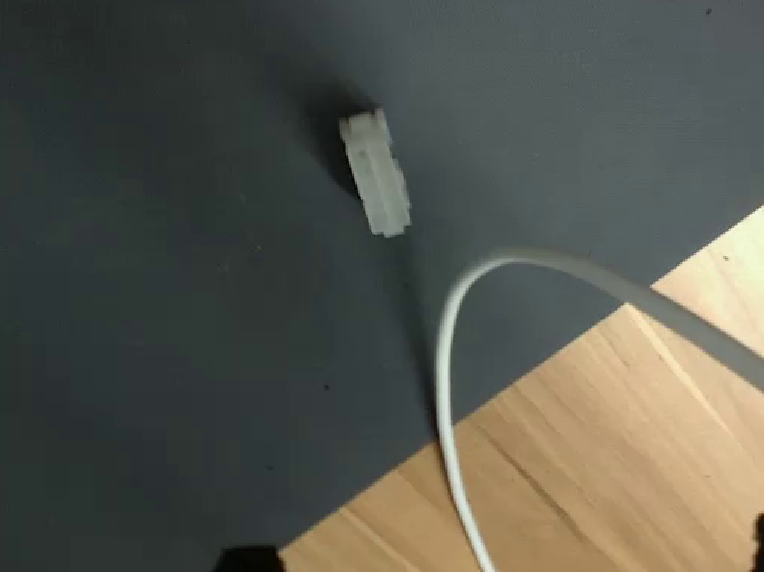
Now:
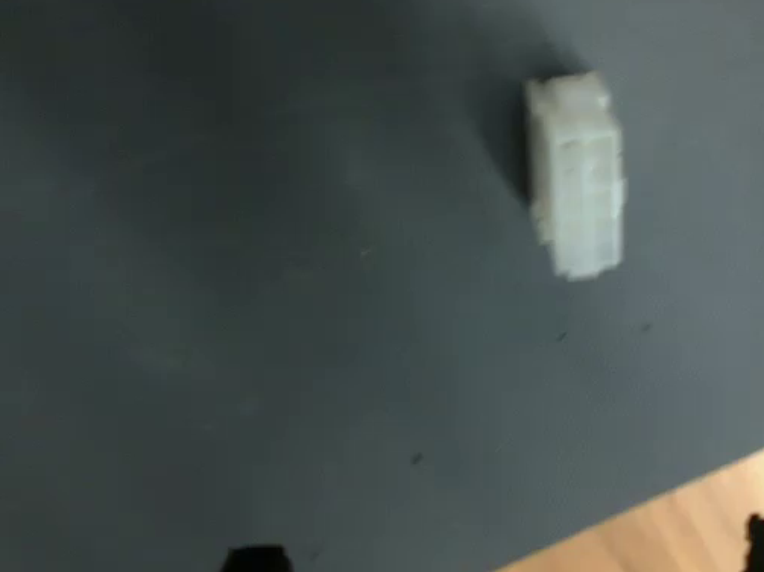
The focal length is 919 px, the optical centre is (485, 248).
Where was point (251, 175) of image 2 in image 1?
[172, 209]
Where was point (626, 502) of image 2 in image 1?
[482, 396]
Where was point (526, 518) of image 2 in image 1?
[414, 419]
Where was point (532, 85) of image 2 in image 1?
[340, 121]
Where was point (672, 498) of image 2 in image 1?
[514, 388]
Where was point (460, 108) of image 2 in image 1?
[300, 143]
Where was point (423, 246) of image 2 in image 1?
[296, 237]
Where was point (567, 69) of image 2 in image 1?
[361, 106]
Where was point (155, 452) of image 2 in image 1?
[143, 411]
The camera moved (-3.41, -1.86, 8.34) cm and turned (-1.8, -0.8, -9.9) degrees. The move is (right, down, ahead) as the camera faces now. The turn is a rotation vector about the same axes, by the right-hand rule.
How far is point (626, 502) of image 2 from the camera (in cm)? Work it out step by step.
In image 1: (482, 396)
Lens distortion: small
With the camera's turn undone = (482, 396) rotated by (1.8, 0.8, 9.9) degrees = (472, 365)
Parallax in x = 472 - 626 = -154 px
Pixels from centre = 472 - 485 = -13 px
Depth = (focal length * move right - pixels from centre * move ahead) / parallax = (919 * (-3.41) - (-13) * 8.34) / (-154) = (-3133.79 - (-108.42)) / (-154) = -3025.37 / (-154) = 19.6 cm
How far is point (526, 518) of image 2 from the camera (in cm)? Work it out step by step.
In image 1: (414, 419)
Lens distortion: small
With the camera's turn undone = (414, 419) rotated by (1.8, 0.8, 9.9) degrees = (401, 376)
Parallax in y = 376 - 518 = -142 px
Pixels from centre = 376 - 248 = 128 px
Depth = (focal length * move down - pixels from centre * move ahead) / parallax = (919 * (-1.86) - 128 * 8.34) / (-142) = (-1709.34 - 1067.52) / (-142) = -2776.86 / (-142) = 19.6 cm
